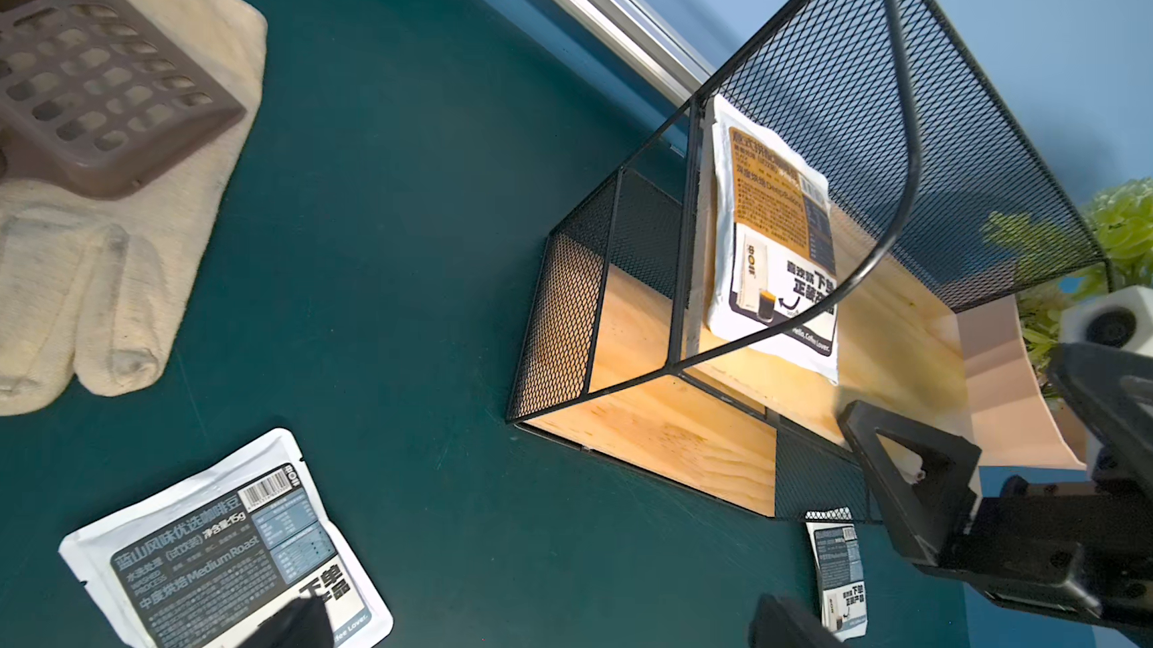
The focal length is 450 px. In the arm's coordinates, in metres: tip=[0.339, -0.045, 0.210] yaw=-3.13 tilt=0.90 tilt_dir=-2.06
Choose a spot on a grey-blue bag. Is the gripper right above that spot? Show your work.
Grey-blue bag: pixel (219, 561)
Where the gripper would land: (365, 525)
Offset right in the image ≈ -0.068 m
Offset up in the image ≈ -0.011 m
Image right, in the arm's axes = (cos(yaw), sin(yaw)) = (cos(-3.13), sin(-3.13)) = (-1.000, -0.012)
Image up, in the arm's axes = (-sin(yaw), cos(yaw)) = (0.012, -1.000)
Move = offset right * image right + offset up * image up = -0.068 * (-1.000, -0.012) + (-0.011) * (0.012, -1.000) = (0.068, 0.012) m
Goal = tip + move = (0.339, -0.045) + (0.068, 0.012) = (0.407, -0.033) m
Length of the move = sqrt(0.068^2 + 0.012^2) = 0.069 m
Lined up (within 0.02 m)? 0.069 >= 0.02, so no
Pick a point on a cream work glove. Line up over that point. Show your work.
Cream work glove: pixel (65, 265)
Where the gripper would land: (365, 525)
Offset right in the image ≈ -0.148 m
Offset up in the image ≈ 0.115 m
Image right, in the arm's axes = (cos(yaw), sin(yaw)) = (cos(-3.13), sin(-3.13)) = (-1.000, -0.012)
Image up, in the arm's axes = (-sin(yaw), cos(yaw)) = (0.012, -1.000)
Move = offset right * image right + offset up * image up = -0.148 * (-1.000, -0.012) + 0.115 * (0.012, -1.000) = (0.149, -0.113) m
Goal = tip + move = (0.339, -0.045) + (0.149, -0.113) = (0.488, -0.158) m
Length of the move = sqrt(0.149^2 + (-0.113)^2) = 0.187 m
Lined up before the move (within 0.02 m)? 0.187 >= 0.02, so no
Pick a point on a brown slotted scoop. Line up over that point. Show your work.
Brown slotted scoop: pixel (68, 75)
Where the gripper would land: (365, 525)
Offset right in the image ≈ -0.160 m
Offset up in the image ≈ 0.198 m
Image right, in the arm's axes = (cos(yaw), sin(yaw)) = (cos(-3.13), sin(-3.13)) = (-1.000, -0.012)
Image up, in the arm's axes = (-sin(yaw), cos(yaw)) = (0.012, -1.000)
Move = offset right * image right + offset up * image up = -0.160 * (-1.000, -0.012) + 0.198 * (0.012, -1.000) = (0.162, -0.196) m
Goal = tip + move = (0.339, -0.045) + (0.162, -0.196) = (0.501, -0.241) m
Length of the move = sqrt(0.162^2 + (-0.196)^2) = 0.254 m
Lined up before the move (within 0.02 m)? 0.254 >= 0.02, so no
